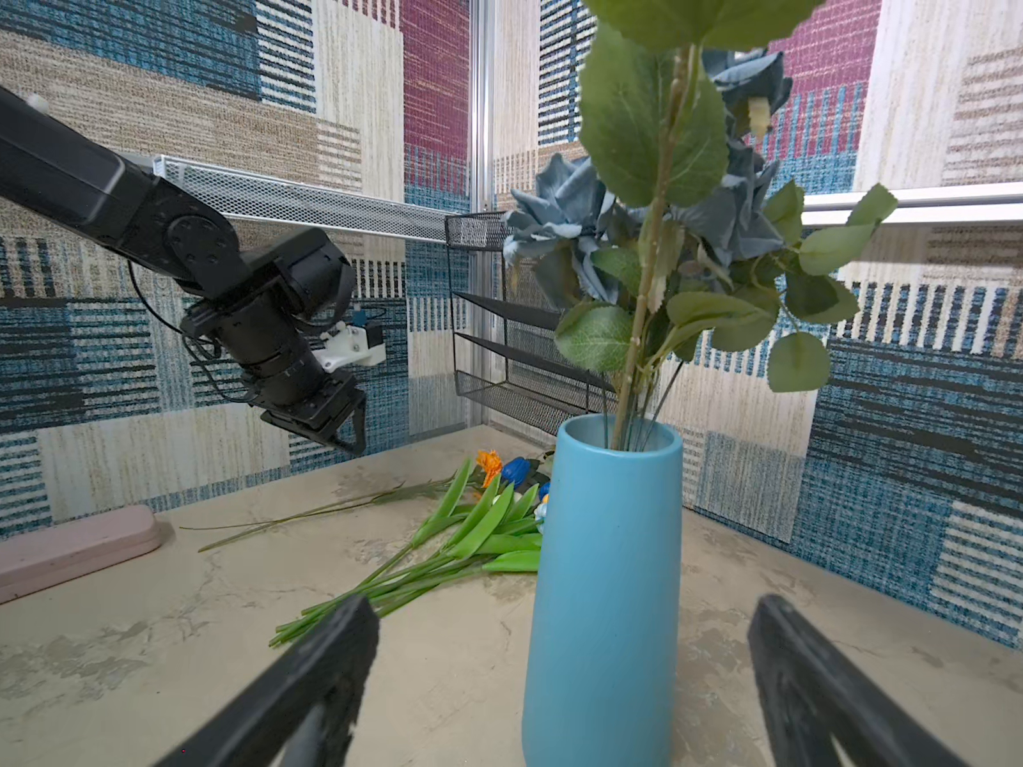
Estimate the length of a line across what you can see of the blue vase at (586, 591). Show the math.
True size ≈ 8.1 cm
Opposite edges: (536, 589), (679, 597)
Size in pixels = √((679 - 536)² + (597 - 589)²) = 143 px
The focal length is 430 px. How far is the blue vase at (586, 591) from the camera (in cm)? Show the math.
Distance = focal length · true size / size in pixels = 430 · 8.1 / 143 = 24.4 cm
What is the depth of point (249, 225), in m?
0.612
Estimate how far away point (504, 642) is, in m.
0.380
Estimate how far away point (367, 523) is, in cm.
54.1
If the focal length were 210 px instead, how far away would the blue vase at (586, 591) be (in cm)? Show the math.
Distance = focal length · true size / size in pixels = 210 · 8.1 / 143 = 11.9 cm
